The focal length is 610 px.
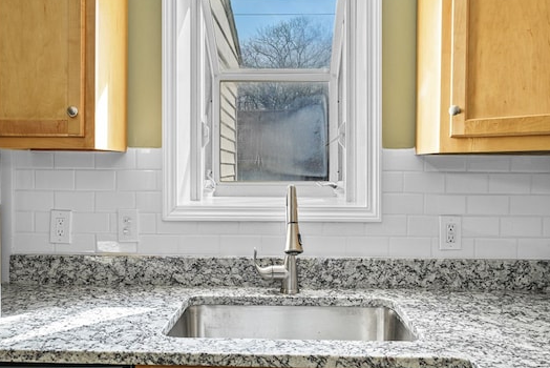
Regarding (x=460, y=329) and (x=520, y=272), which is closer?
(x=460, y=329)

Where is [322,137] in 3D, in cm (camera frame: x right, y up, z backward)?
(20, 20, -257)

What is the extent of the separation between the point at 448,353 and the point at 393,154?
3.05 feet

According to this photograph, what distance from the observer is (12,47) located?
189 cm

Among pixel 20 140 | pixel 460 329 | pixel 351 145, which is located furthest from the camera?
pixel 351 145

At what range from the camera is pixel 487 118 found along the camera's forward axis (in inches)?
67.1

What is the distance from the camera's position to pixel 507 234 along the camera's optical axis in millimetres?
2166

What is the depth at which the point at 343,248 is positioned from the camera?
7.21 ft

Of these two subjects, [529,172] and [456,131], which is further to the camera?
[529,172]

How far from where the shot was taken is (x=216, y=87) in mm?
2602

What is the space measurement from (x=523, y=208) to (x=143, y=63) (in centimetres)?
147

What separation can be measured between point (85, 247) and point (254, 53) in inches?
42.0

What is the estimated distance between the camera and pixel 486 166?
2169 millimetres

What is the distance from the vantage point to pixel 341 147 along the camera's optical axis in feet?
8.26

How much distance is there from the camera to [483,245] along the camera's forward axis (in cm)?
217

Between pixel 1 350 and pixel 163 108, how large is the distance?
1.03 metres

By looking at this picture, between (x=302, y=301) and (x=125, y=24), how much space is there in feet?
3.81

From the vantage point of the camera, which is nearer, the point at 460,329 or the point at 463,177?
the point at 460,329

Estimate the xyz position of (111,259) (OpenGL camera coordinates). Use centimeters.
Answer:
(-59, -27, -220)

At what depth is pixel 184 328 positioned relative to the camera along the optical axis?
1958 millimetres

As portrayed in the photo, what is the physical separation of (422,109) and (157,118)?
95 centimetres

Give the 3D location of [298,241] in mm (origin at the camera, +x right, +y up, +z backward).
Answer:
(79, -190, -2017)

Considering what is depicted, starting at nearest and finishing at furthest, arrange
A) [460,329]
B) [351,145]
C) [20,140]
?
[460,329] < [20,140] < [351,145]
